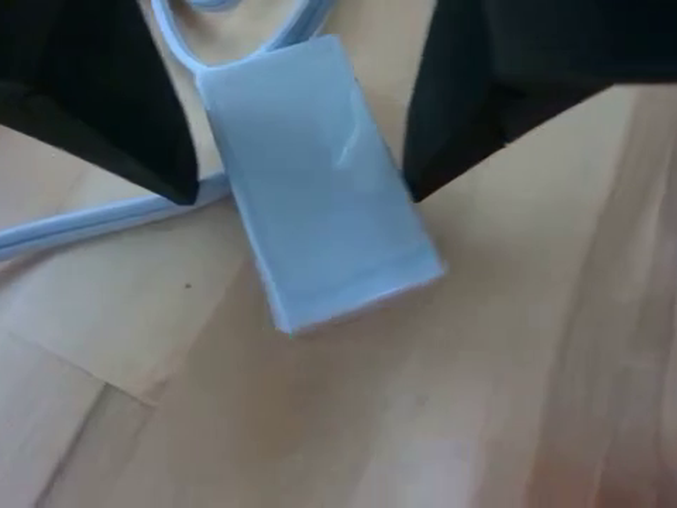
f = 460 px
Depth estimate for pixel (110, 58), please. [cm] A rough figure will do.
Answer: Roughly 7 cm.
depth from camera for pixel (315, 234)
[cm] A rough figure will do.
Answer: 9 cm, roughly.
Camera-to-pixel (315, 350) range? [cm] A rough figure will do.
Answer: Approximately 10 cm.
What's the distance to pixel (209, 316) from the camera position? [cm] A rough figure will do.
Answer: It's about 10 cm away.
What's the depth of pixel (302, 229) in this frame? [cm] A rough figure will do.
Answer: It's roughly 9 cm from the lens.
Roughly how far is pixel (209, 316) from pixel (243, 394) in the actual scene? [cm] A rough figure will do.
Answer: Close to 2 cm.
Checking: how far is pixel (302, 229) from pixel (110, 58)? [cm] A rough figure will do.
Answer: It comes to 4 cm.
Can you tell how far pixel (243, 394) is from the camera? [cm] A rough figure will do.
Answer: I'd estimate 9 cm.
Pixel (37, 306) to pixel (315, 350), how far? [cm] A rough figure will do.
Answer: Straight line: 6 cm.
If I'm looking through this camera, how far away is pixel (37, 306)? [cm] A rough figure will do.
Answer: Somewhere near 10 cm.
